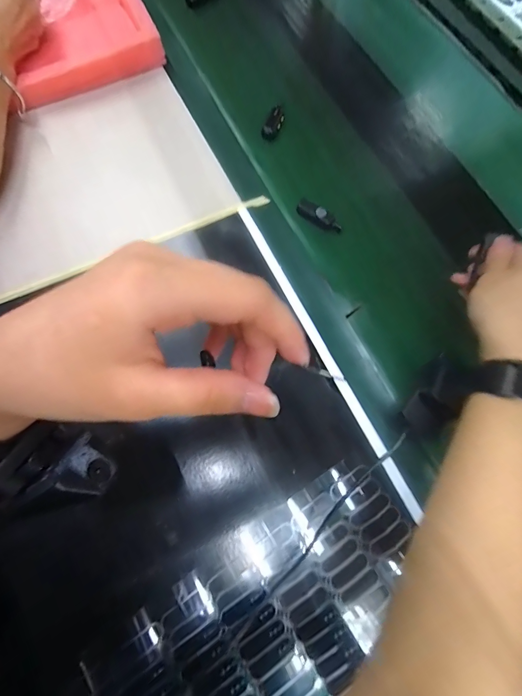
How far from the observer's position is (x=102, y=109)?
44.9 cm

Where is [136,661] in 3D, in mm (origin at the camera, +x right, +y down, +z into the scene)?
(-91, 231, 255)

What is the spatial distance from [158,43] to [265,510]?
0.57 m

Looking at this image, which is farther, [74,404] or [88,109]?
[88,109]

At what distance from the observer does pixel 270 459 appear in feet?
1.02

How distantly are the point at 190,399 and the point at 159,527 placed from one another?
0.720 feet

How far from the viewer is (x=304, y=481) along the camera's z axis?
11.90 inches

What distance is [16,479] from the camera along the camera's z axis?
158mm

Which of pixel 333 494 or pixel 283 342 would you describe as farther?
pixel 333 494

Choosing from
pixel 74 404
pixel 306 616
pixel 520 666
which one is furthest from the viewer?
pixel 306 616

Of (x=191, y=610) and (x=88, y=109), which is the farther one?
(x=88, y=109)

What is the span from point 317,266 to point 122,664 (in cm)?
38.7

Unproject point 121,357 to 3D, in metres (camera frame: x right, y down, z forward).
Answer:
(-0.046, 0.003, 0.113)

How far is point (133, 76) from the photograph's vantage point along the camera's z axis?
0.46m

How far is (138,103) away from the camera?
46.0cm

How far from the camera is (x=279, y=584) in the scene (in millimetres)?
273

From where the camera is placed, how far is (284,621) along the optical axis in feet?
0.87

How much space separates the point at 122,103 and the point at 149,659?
1.959 ft

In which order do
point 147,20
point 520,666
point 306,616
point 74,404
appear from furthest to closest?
point 147,20 → point 306,616 → point 520,666 → point 74,404

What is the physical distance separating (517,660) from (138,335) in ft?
0.69

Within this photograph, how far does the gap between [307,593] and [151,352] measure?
0.844 feet

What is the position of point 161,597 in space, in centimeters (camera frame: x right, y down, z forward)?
(-7.8, 19.5, 27.1)

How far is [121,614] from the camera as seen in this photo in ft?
0.87
